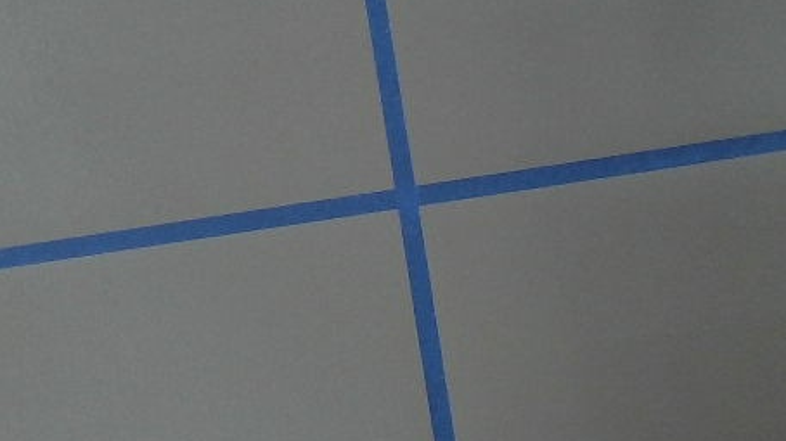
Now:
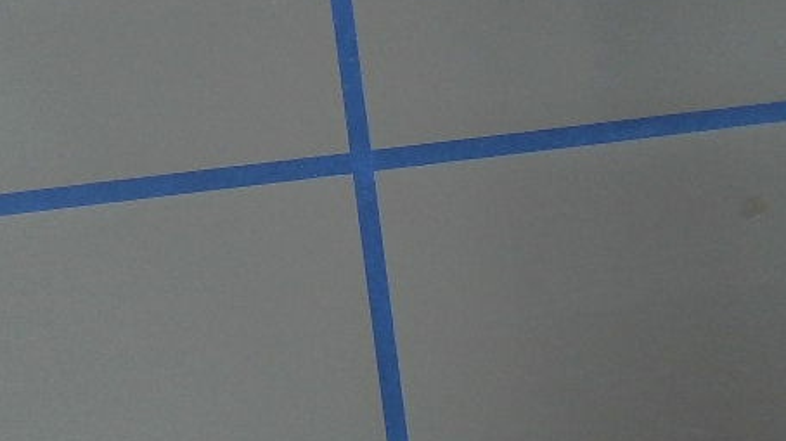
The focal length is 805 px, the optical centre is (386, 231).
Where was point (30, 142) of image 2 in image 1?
[92, 188]
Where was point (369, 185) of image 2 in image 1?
[414, 221]
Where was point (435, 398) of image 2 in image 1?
[484, 428]
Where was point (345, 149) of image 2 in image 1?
[390, 186]
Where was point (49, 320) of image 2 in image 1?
[114, 356]
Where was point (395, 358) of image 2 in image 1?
[444, 389]
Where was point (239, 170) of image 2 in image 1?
[289, 209]
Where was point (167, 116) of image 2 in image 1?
[219, 159]
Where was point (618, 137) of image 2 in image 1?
[663, 165]
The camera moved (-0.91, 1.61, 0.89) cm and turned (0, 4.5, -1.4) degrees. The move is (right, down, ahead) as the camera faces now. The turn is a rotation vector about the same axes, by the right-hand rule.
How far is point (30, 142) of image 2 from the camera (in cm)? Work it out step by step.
Same point in image 1: (92, 188)
Lens distortion: small
Corrected for the turn = (92, 188) rotated by (0, -4.5, 1.4) degrees = (19, 178)
Shift in y = 178 - 142 = 36 px
Pixels from centre = 178 - 231 = -53 px
Depth = (focal length × move down - pixels from centre × move ahead) / shift = (805 × 1.61 - (-53) × 0.89) / 36 = (1296.05 - (-47.17)) / 36 = 1343.22 / 36 = 37.3 cm
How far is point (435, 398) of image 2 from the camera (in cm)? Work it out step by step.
Same point in image 1: (484, 428)
Lens distortion: small
Corrected for the turn = (484, 428) rotated by (0, -4.5, 1.4) degrees = (416, 428)
Shift in y = 428 - 398 = 30 px
Pixels from centre = 428 - 231 = 197 px
Depth = (focal length × move down - pixels from centre × move ahead) / shift = (805 × 1.61 - 197 × 0.89) / 30 = (1296.05 - 175.33) / 30 = 1120.72 / 30 = 37.4 cm
